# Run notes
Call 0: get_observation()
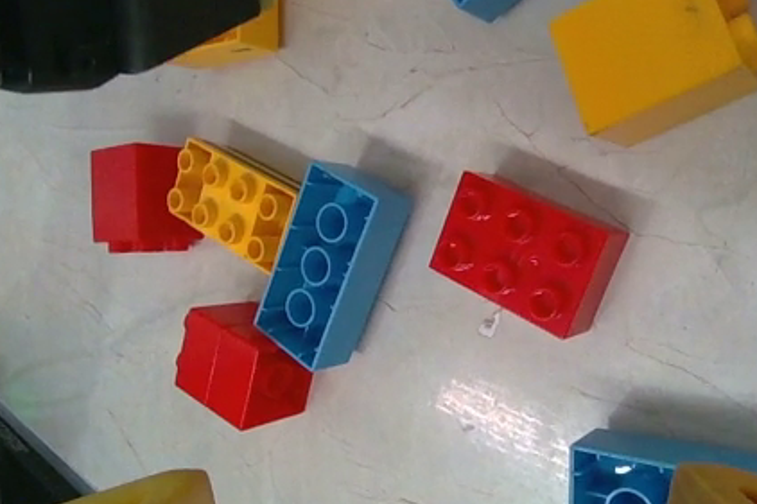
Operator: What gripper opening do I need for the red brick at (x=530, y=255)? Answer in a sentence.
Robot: It measures about 1.3 inches.
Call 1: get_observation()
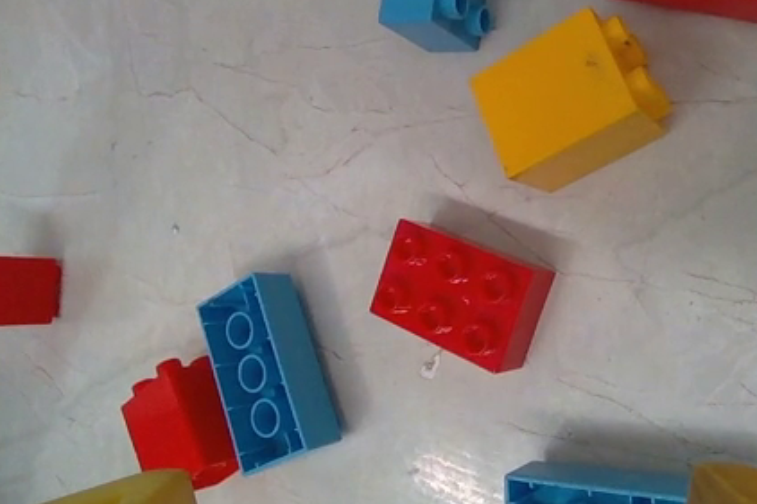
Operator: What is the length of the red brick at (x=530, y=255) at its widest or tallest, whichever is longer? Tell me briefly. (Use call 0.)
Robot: around 2.0 inches
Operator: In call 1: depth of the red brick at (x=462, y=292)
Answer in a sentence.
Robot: That's 8.2 inches.
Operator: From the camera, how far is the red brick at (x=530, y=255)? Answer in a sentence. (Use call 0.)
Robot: Its depth is about 7.7 inches.
